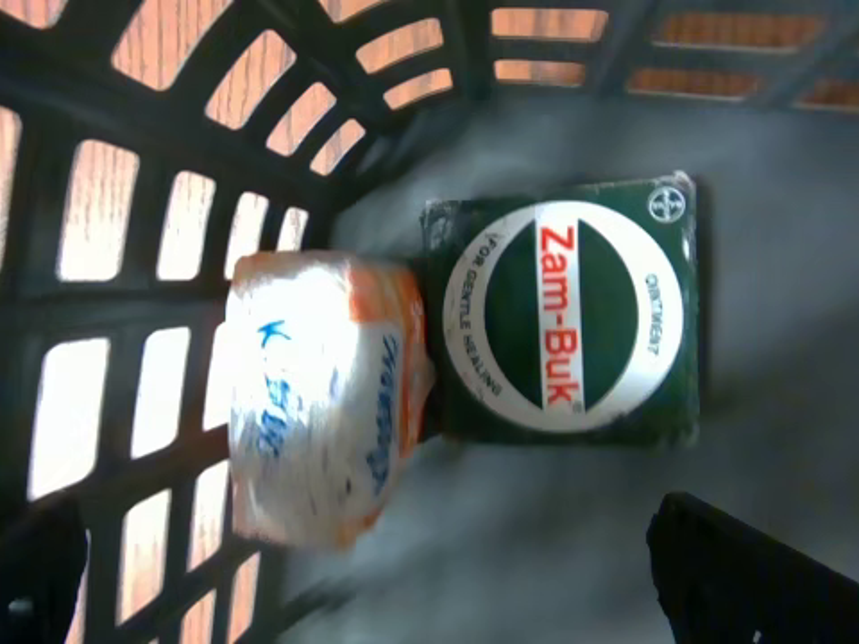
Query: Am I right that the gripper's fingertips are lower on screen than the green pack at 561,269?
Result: Yes.
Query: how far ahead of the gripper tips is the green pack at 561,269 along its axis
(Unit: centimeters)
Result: About 7.2 centimeters.
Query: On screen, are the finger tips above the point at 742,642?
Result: Yes.
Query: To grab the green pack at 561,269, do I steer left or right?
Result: Right.
